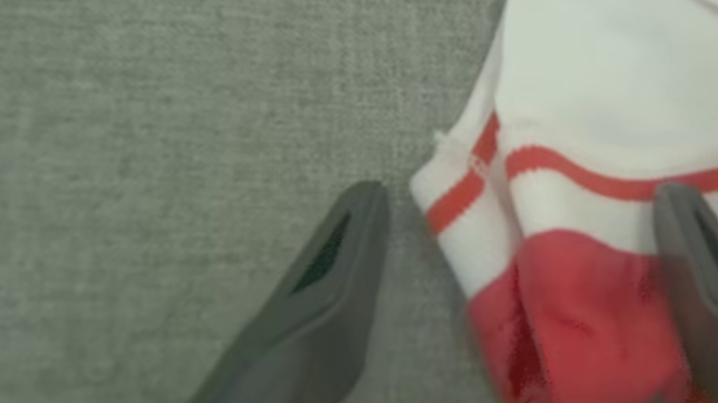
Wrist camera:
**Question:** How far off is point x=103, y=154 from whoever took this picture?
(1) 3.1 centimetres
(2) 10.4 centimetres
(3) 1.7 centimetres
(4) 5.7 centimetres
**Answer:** 2

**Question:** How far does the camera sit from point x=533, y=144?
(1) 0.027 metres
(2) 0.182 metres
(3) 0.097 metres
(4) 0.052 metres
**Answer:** 3

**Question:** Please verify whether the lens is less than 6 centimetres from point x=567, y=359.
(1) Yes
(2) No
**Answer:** 2

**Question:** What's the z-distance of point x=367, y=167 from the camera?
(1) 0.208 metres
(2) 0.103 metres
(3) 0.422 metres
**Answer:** 2

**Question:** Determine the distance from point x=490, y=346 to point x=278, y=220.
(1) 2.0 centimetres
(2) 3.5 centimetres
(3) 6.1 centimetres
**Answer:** 2

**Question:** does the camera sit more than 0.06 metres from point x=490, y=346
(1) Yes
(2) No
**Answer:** 1

